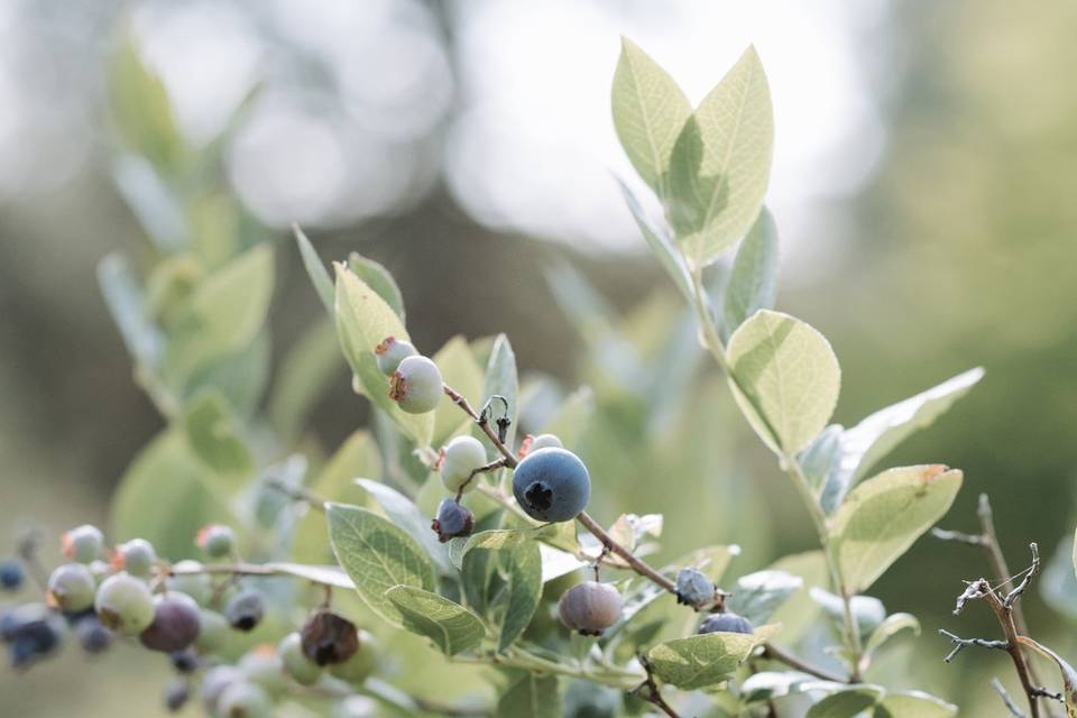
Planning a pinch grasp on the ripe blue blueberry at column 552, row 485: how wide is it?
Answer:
0.5 in
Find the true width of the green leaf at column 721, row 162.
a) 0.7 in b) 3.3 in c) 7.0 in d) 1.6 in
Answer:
a)
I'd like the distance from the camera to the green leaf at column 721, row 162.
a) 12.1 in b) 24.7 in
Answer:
a)
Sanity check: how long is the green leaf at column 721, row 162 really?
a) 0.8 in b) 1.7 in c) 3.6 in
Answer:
b)
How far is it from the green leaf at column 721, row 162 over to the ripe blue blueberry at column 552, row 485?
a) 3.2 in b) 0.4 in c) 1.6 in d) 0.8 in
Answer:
a)
